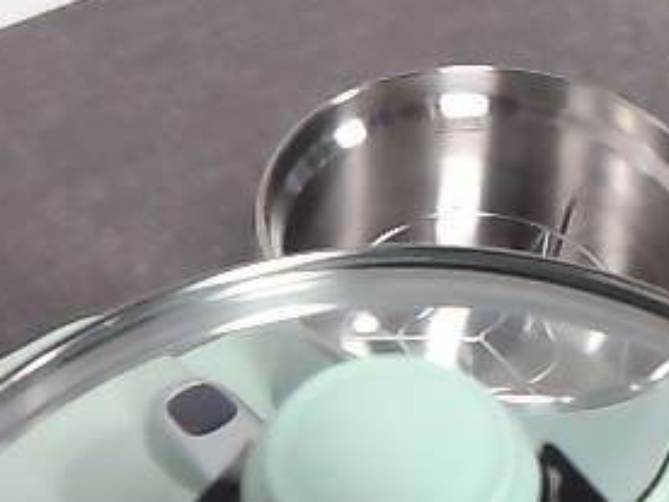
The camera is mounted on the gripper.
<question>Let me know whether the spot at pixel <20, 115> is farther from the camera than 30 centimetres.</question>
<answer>Yes</answer>
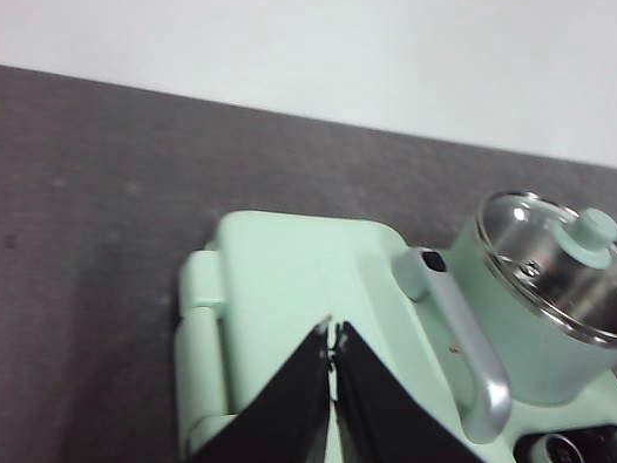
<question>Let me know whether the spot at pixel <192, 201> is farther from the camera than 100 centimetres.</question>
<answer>No</answer>
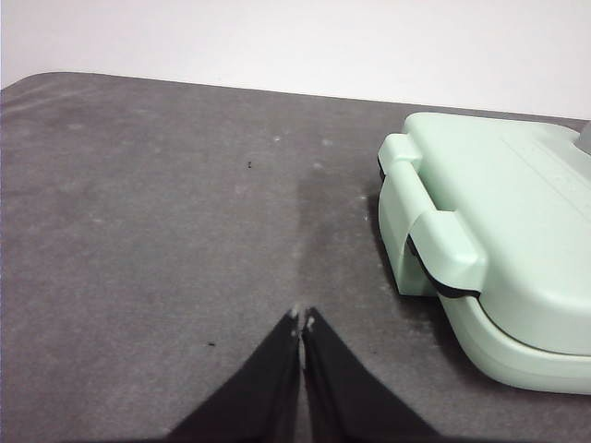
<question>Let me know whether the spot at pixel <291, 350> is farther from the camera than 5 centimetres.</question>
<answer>Yes</answer>
